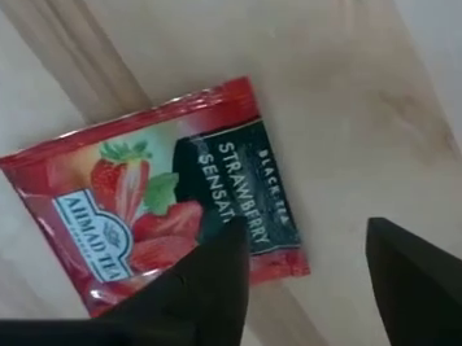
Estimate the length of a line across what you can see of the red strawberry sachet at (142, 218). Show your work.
Physical span ≈ 7.5 cm
Edge pixels: (51, 248), (277, 174)
Span in pixels = √((277 - 51)² + (248 - 174)²) = 238 px
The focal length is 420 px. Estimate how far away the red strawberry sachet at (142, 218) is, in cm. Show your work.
Distance from the camera = focal length · physical span / span in pixels = 420 · 7.5 / 238 = 13.2 cm
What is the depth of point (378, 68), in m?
0.11
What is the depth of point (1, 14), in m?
0.11
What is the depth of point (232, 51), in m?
0.11
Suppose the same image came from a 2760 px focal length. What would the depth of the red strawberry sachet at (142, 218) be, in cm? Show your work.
Distance from the camera = focal length · physical span / span in pixels = 2760 · 7.5 / 238 = 87.0 cm
